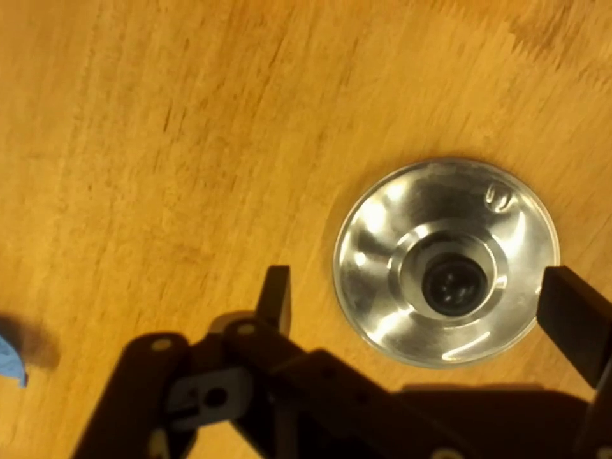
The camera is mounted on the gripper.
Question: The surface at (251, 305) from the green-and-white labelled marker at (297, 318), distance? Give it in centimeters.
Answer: The camera can't see the green-and-white labelled marker from here.

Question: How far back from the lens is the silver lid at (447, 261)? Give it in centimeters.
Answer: The depth is 18.1 cm.

